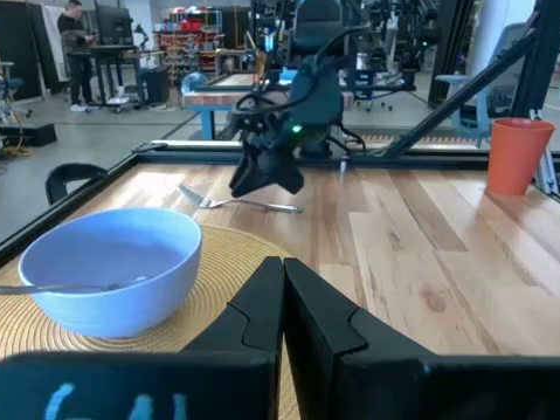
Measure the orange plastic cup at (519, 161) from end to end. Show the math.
Physical size ≈ 13.3 cm
Edges: (516, 194), (524, 118)
Size in pixels = √((524 − 516)² + (194 − 118)²) = 76 px
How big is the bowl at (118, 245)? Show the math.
Physical size ≈ 14.5 cm
Edges: (20, 273), (196, 273)
Size in pixels = 196 − 20 = 176 px
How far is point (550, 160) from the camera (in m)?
0.649
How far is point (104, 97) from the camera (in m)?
5.121
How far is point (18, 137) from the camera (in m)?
4.245
